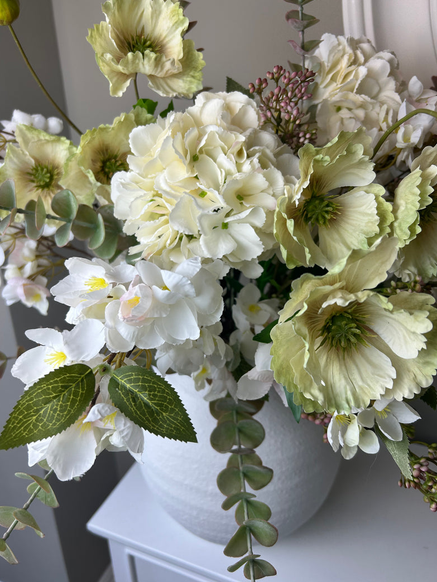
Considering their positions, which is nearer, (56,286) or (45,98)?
(56,286)

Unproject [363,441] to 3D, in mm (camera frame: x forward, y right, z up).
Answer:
(411, 120, -125)

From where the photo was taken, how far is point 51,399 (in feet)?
1.12

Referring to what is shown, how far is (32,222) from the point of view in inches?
16.9

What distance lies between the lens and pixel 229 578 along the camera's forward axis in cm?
61

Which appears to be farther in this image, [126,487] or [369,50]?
[126,487]

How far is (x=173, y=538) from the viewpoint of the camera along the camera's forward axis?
672 millimetres

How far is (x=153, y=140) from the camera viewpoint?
380 millimetres

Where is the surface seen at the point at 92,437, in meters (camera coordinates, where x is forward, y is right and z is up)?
(0.36, -0.09, -0.11)

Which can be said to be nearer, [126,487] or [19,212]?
[19,212]

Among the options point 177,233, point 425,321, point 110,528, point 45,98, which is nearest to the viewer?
point 425,321

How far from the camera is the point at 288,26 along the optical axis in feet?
2.24

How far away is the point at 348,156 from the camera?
1.11 feet

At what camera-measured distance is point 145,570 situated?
724 millimetres

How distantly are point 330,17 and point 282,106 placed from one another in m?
0.34

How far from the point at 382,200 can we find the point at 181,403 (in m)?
0.20

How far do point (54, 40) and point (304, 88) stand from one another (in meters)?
0.59

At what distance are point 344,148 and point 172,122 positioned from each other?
0.13 meters

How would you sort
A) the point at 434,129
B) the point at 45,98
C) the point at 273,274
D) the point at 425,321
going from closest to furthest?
the point at 425,321 < the point at 434,129 < the point at 273,274 < the point at 45,98

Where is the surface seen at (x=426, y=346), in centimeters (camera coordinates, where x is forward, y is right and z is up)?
(32, 13, -4)

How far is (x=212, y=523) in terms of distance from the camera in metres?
0.58

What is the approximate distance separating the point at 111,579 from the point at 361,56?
1.22 meters

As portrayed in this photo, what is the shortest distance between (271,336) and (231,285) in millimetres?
217
